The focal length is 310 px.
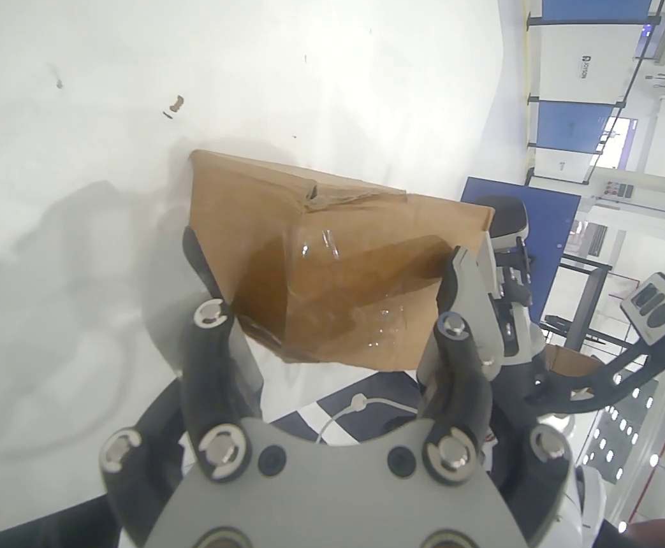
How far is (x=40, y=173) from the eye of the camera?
0.104 meters

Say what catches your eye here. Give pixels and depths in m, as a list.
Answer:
- carton (338,297): 0.114 m

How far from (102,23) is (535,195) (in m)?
0.661

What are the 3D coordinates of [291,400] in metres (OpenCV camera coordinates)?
(-0.039, 0.121, 0.301)

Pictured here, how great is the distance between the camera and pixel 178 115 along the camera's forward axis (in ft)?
0.440

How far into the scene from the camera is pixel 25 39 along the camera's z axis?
86mm

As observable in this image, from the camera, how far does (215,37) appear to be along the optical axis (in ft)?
0.437

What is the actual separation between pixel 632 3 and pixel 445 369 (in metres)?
3.866

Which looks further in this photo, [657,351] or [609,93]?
[609,93]

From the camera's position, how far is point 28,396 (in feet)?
0.412

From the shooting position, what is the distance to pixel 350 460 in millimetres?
63

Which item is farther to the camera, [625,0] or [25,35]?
[625,0]

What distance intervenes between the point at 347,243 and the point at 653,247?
7522mm

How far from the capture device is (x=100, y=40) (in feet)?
0.335

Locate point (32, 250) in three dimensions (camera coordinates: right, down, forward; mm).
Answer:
(-113, -8, 111)

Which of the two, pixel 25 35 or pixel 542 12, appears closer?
pixel 25 35

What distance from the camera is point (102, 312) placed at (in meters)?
0.139

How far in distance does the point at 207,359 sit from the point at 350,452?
0.045 meters
